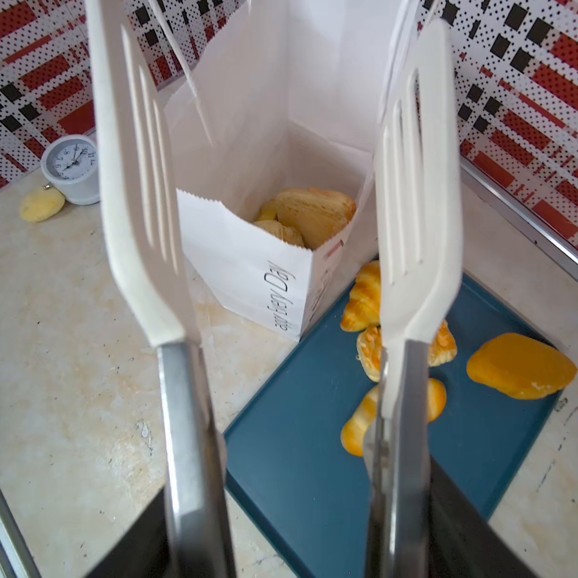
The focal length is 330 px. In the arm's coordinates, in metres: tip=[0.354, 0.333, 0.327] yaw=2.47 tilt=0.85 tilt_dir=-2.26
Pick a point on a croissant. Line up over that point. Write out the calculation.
Croissant: pixel (362, 309)
Where the gripper would land: (296, 432)
Error right in the image ≈ 0.080 m
Error up in the image ≈ 0.129 m
Image right, in the arm's axes = (cos(yaw), sin(yaw)) = (cos(2.47), sin(2.47)) = (-0.783, 0.622)
Image up, in the arm's axes = (-sin(yaw), cos(yaw)) = (-0.622, -0.783)
Move = error right * image right + error up * image up = 0.080 * (-0.783, 0.622) + 0.129 * (-0.622, -0.783) = (-0.143, -0.051) m
Target = tip + move = (0.354, 0.333) + (-0.143, -0.051) = (0.211, 0.282) m
Distance to move = sqrt((-0.143)^2 + (-0.051)^2) = 0.152 m
Already lined up (within 0.02 m)? 0.152 >= 0.02, so no
